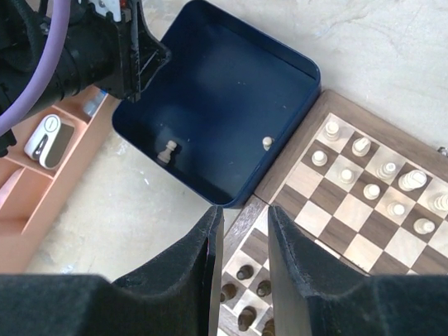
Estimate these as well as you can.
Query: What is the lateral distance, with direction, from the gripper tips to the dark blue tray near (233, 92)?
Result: left 0.7 inches
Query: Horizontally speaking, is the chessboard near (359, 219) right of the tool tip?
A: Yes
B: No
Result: A
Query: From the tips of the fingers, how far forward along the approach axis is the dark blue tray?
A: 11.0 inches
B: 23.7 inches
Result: A
